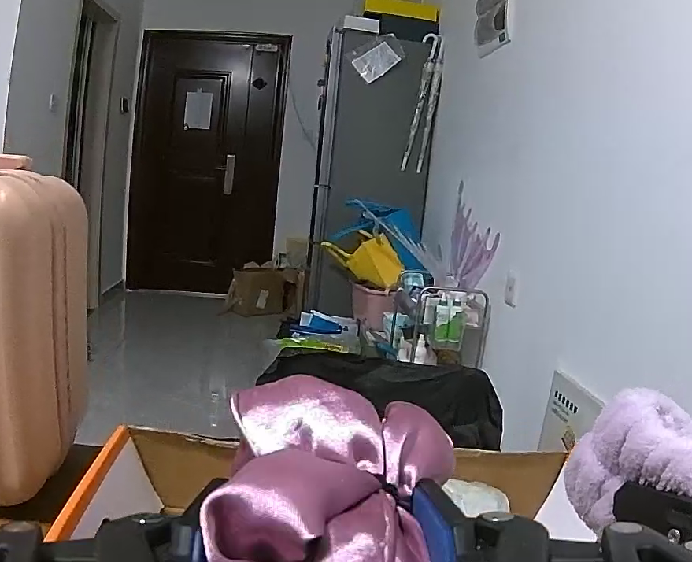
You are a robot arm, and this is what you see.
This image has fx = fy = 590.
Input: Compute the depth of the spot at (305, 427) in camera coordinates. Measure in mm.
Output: About 152 millimeters.
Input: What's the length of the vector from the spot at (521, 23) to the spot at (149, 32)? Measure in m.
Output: About 3.464 meters.
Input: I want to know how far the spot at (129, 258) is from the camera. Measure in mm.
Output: About 4638 millimeters.
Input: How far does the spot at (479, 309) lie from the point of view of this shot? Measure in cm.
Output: About 200.4 centimeters.
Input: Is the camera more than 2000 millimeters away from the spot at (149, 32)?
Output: Yes.
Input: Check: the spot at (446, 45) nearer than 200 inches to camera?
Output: Yes.
